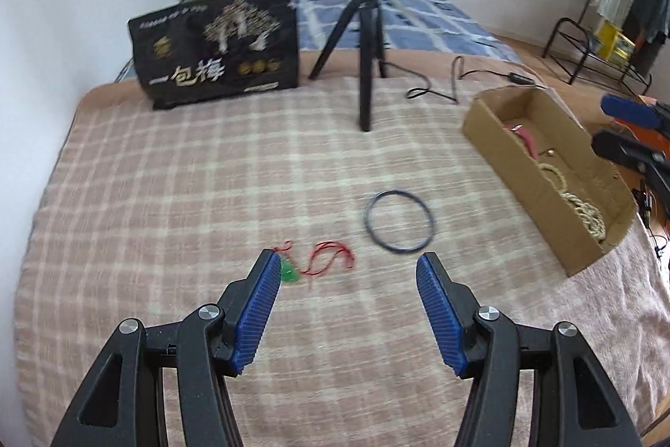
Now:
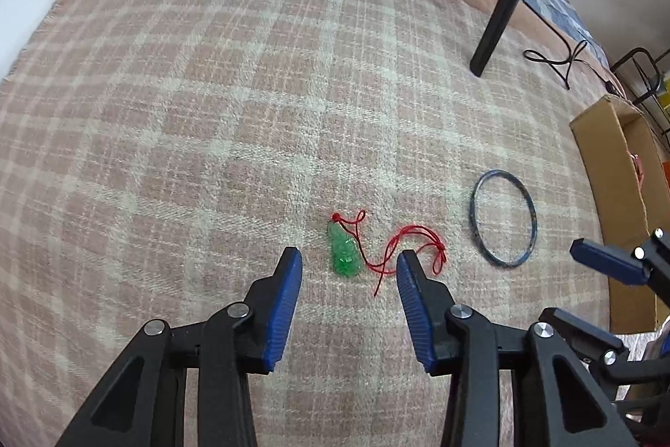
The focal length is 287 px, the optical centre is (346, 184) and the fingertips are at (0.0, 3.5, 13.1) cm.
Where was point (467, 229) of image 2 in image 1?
[367, 235]
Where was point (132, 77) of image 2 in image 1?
[142, 199]
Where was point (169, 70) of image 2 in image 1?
[164, 191]
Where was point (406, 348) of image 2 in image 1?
[342, 319]
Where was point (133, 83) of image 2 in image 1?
[144, 202]
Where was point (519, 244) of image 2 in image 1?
[418, 234]
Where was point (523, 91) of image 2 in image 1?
[406, 126]
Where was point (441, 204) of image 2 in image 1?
[343, 225]
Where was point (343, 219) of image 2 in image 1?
[280, 249]
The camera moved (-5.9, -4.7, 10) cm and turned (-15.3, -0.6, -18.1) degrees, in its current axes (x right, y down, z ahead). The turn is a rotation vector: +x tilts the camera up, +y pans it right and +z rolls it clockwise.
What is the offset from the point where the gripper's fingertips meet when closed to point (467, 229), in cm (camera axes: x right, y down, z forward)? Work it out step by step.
Match in image 1: (367, 235)
Lens distortion: too large to triangulate
Depth by eye ≈ 17.0 cm
Right of the camera ≈ 7.7 cm
Down from the camera ≈ 2.9 cm
From the fingertips = (right, down, depth) - fingertips = (7.7, 2.9, 17.0) - (0.0, 3.5, 13.1) = (7.7, -0.6, 3.9) cm
Between the fingers? no
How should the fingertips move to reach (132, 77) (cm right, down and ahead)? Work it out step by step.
Match in image 1: (142, 199)
Lens distortion: too large to triangulate
Depth by eye ≈ 14.6 cm
Right of the camera ≈ -14.7 cm
Down from the camera ≈ -7.3 cm
From the fingertips = (right, down, depth) - fingertips = (-14.7, -7.3, 14.6) - (0.0, 3.5, 13.1) = (-14.7, -10.8, 1.5) cm
Between the fingers? no
